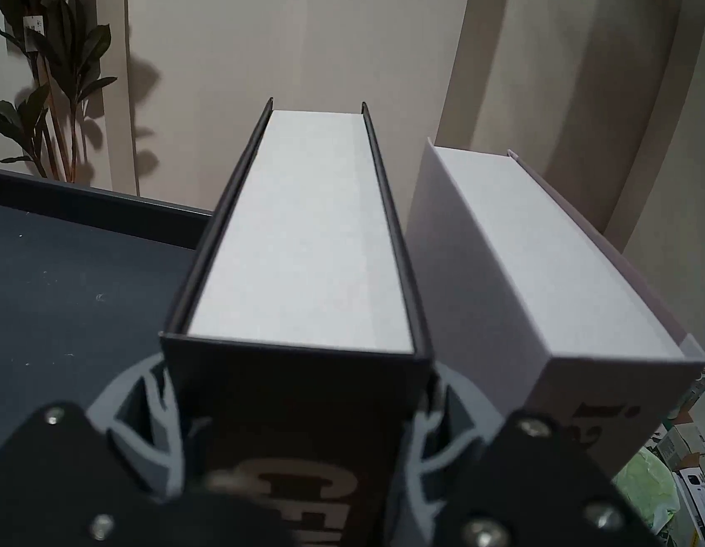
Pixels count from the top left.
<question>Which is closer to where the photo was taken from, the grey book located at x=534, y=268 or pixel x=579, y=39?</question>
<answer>The grey book located at x=534, y=268.</answer>
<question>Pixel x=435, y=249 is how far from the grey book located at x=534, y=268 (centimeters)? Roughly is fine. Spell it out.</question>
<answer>Six centimetres.</answer>
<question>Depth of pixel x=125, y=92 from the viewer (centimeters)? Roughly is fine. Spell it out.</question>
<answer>One hundred fifty-two centimetres.</answer>
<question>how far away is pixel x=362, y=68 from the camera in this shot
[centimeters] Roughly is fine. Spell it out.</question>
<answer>One hundred twenty-seven centimetres.</answer>
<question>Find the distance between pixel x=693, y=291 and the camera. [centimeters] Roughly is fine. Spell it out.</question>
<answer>One hundred fifty-six centimetres.</answer>
